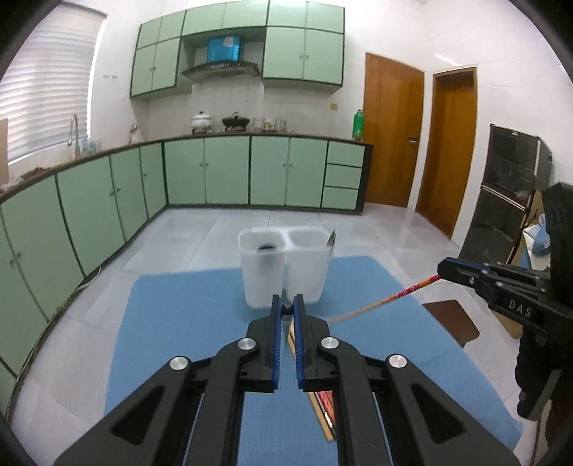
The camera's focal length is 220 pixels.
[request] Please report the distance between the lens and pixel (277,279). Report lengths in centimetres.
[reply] 34.5 centimetres
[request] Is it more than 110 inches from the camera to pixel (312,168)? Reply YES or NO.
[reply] NO
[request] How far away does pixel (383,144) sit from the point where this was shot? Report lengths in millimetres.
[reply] 2334 millimetres
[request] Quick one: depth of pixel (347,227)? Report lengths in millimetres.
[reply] 1938 millimetres
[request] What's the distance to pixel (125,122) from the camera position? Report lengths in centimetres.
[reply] 165.0 centimetres
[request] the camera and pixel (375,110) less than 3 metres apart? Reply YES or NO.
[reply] YES
